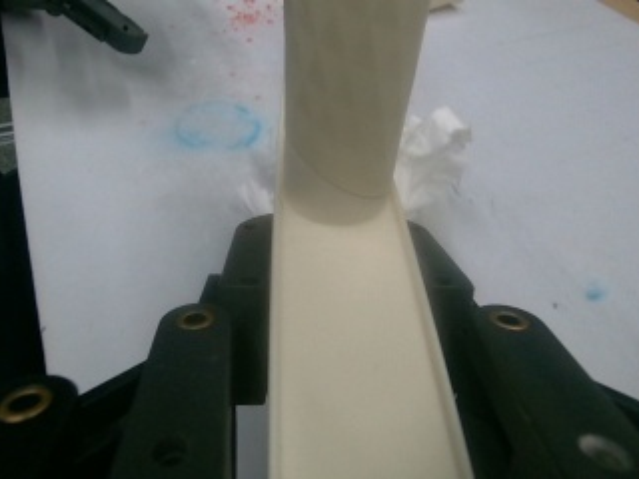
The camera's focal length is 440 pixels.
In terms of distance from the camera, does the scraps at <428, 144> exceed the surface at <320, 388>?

yes

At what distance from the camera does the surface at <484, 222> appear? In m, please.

0.23

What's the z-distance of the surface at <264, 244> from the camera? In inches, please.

4

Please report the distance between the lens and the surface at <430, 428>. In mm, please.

66

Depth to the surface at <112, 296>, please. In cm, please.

17

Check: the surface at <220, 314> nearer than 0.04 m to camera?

no

